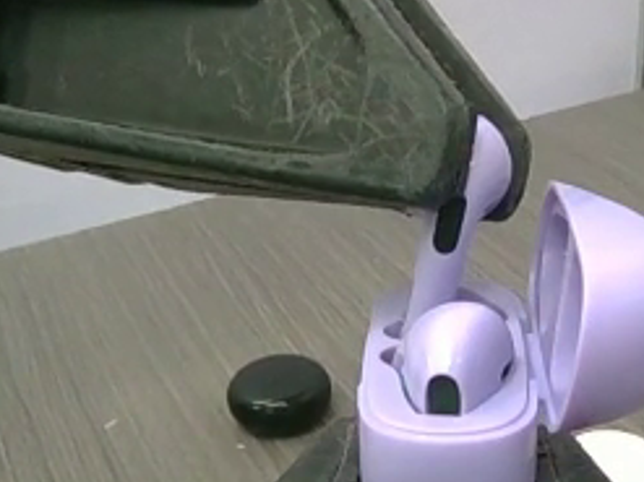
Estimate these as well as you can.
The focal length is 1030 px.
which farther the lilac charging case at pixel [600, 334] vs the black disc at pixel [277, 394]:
the black disc
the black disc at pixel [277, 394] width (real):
4.7cm
